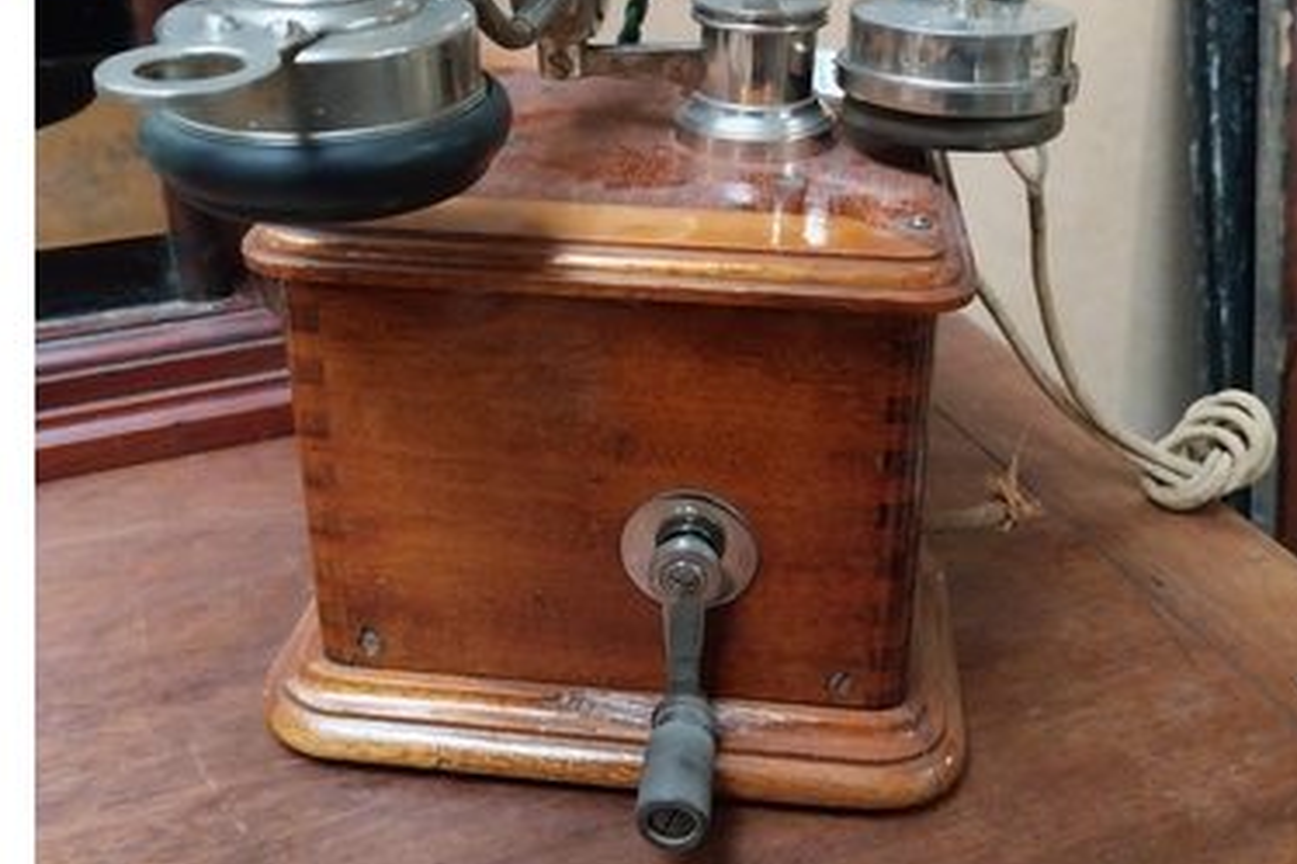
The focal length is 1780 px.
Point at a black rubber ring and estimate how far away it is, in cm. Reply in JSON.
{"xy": [327, 168], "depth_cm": 40.5}
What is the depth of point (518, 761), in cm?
51.3
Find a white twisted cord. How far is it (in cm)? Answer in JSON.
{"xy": [1201, 432], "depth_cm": 67.8}
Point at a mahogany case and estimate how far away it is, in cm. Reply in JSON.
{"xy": [601, 421], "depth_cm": 49.5}
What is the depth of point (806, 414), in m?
0.488
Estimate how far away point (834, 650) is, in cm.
51.4
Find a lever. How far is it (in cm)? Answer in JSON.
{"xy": [684, 709], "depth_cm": 49.8}
